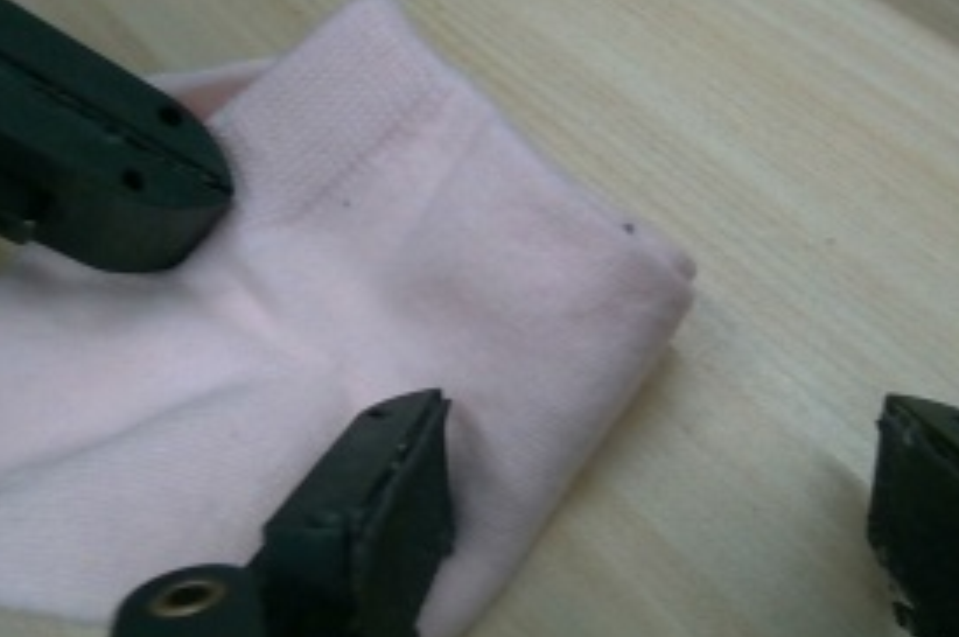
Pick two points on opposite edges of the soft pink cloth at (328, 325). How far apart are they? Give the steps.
Real span ≈ 7.5 cm
Opposite edges: (74, 618), (501, 127)
Span in the image = √((501 − 74)² + (618 − 127)²) = 651 px
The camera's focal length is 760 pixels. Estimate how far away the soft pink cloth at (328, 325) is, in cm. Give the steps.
Depth = focal length × real span / span in the image = 760 × 7.5 / 651 = 8.8 cm
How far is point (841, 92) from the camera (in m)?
0.141
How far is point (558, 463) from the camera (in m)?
0.097
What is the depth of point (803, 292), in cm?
12.6
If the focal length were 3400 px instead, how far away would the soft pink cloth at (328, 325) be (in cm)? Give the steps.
Depth = focal length × real span / span in the image = 3400 × 7.5 / 651 = 39.2 cm
